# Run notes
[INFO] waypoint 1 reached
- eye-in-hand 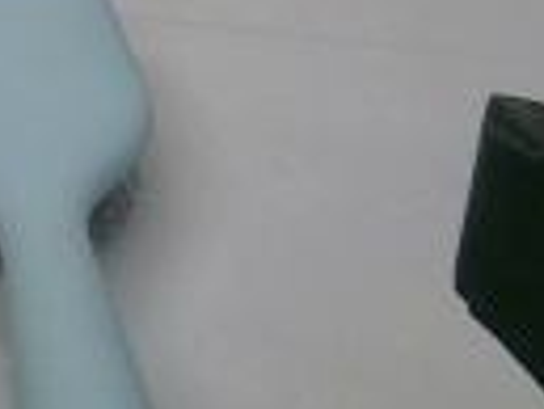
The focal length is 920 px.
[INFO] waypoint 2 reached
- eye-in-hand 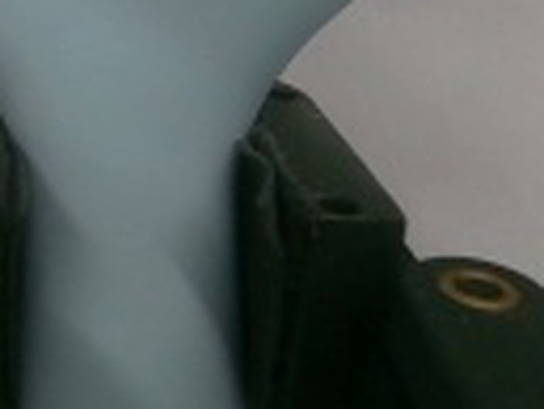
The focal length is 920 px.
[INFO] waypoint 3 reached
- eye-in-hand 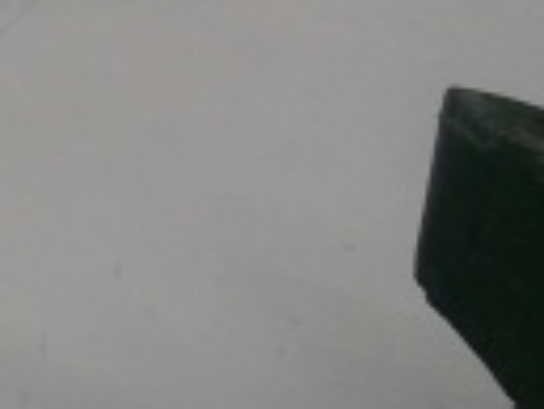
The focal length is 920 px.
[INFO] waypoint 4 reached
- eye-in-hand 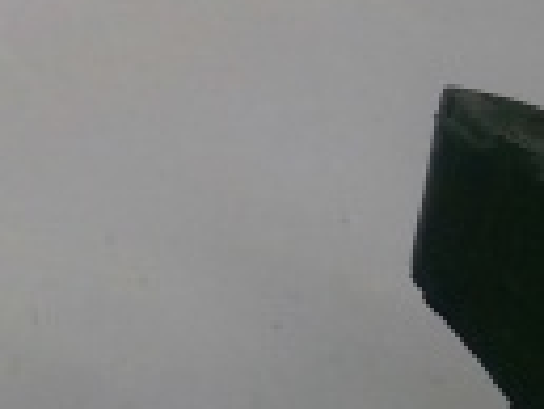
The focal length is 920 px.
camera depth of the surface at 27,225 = 18.3 centimetres
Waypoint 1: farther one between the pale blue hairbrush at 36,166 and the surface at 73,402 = the pale blue hairbrush at 36,166
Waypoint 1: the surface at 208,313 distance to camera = 22.7 centimetres
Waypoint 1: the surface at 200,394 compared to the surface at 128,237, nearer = the surface at 200,394
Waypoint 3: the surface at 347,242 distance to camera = 19.2 centimetres
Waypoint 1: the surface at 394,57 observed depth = 33.0 centimetres
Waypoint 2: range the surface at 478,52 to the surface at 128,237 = 13.2 centimetres
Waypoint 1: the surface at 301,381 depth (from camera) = 21.2 centimetres
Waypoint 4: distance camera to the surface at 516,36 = 22.8 centimetres
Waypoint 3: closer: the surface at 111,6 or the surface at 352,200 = the surface at 352,200
